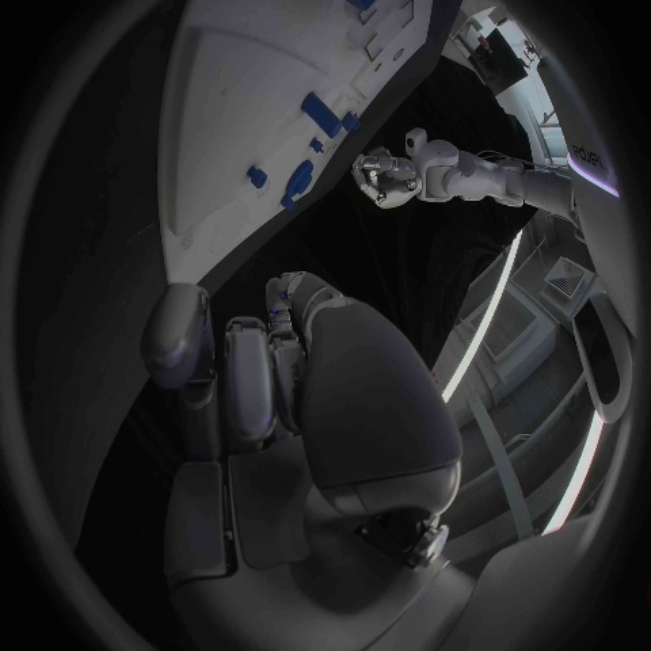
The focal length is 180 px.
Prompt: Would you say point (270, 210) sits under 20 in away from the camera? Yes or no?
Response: yes

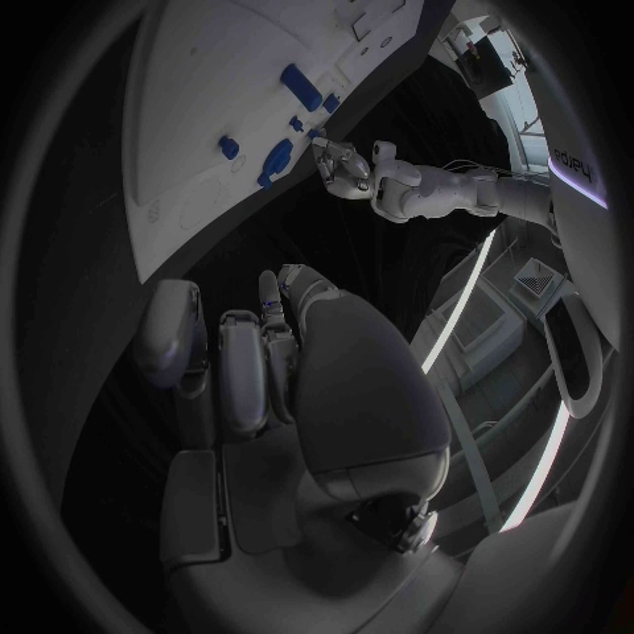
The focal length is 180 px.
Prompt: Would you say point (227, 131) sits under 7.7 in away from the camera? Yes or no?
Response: yes

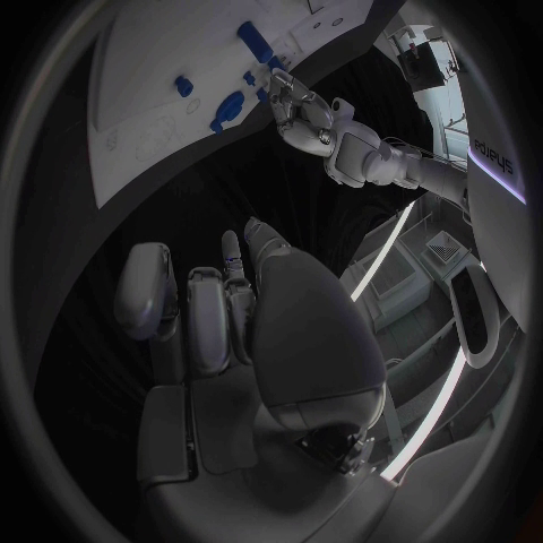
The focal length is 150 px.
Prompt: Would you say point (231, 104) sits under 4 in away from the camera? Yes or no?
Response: no

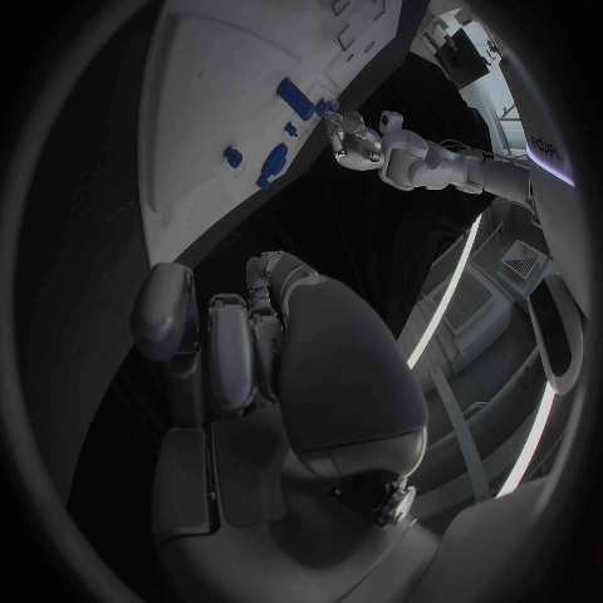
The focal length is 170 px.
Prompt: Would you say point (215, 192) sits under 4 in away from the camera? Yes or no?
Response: no

